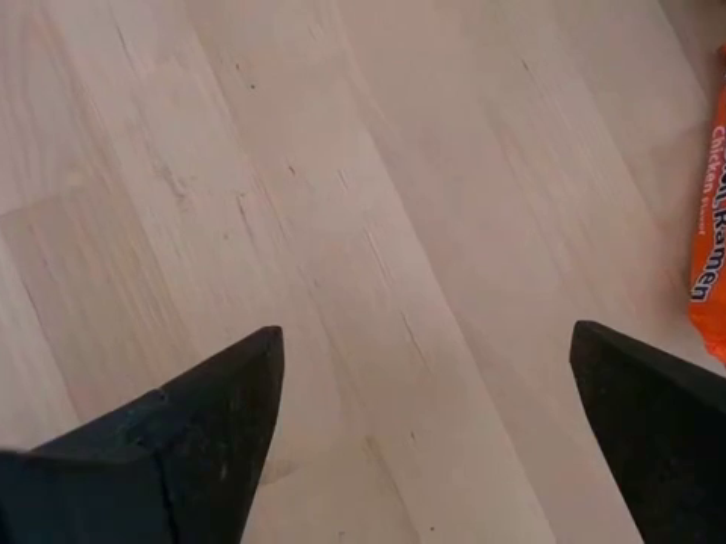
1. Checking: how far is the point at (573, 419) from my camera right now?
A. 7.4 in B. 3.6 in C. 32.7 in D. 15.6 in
A
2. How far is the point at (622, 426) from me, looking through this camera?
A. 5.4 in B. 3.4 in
B
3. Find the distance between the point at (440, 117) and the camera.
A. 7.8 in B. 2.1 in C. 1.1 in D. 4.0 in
A
